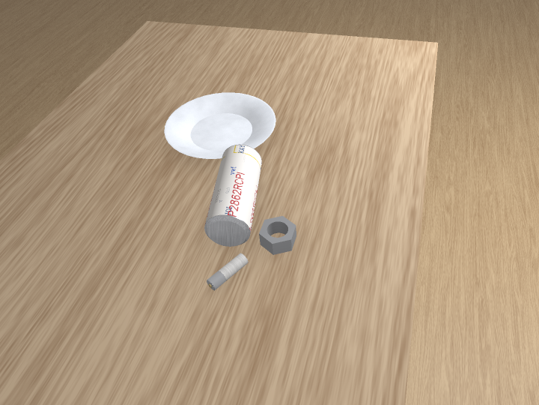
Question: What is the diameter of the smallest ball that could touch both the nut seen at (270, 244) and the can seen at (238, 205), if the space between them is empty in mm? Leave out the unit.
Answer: 10

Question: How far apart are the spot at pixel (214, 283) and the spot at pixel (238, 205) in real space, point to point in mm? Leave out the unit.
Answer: 92

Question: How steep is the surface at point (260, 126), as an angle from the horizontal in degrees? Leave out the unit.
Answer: 24

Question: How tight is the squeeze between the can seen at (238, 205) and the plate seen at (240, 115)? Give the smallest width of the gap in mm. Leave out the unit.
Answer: 10

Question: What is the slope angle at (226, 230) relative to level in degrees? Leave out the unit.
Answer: 90

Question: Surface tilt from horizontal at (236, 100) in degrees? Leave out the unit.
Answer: 23

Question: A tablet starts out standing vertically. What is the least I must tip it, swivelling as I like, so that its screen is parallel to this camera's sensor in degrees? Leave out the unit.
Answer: 45

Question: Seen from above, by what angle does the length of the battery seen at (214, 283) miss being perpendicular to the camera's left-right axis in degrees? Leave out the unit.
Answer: 48

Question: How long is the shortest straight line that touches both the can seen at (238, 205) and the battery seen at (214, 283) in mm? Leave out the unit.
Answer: 14

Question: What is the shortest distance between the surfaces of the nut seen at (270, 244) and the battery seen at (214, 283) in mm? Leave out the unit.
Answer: 30

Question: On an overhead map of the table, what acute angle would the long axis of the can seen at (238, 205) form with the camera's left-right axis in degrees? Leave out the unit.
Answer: 85

